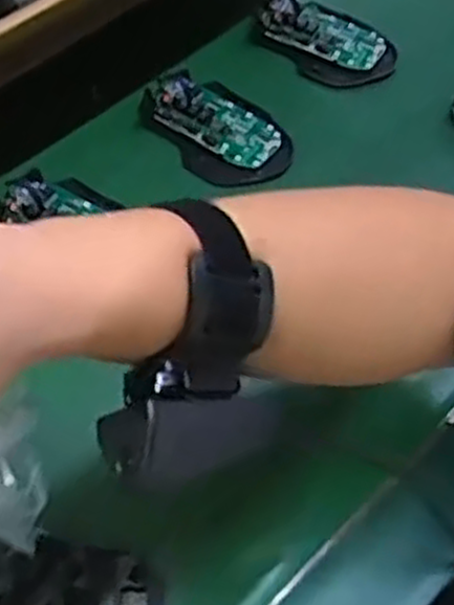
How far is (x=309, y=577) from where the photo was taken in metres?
0.433

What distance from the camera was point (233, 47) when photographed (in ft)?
2.051

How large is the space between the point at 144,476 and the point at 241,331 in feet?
0.206

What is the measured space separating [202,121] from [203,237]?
290 mm

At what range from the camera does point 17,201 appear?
1.726 ft

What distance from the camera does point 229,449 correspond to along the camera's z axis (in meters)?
0.323

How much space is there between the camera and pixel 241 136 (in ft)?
1.887

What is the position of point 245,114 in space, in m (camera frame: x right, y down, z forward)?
(0.014, -0.136, 0.586)

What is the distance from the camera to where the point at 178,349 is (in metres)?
0.306

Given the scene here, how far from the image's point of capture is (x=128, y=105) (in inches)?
23.05

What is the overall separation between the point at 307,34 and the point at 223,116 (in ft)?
0.352

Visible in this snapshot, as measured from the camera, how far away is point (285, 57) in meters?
0.624

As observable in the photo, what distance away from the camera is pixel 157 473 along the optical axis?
0.299 meters

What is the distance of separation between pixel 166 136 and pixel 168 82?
39 mm

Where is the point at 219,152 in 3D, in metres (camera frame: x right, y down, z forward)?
(-0.005, -0.105, 0.569)

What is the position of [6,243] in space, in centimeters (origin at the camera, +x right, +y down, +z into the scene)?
(-7.0, -1.9, 26.1)
